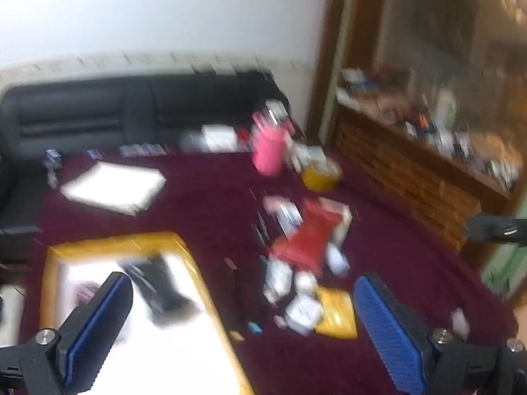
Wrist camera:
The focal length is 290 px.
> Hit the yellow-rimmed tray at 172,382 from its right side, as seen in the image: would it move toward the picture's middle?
No
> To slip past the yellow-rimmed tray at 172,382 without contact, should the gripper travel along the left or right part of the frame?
Right
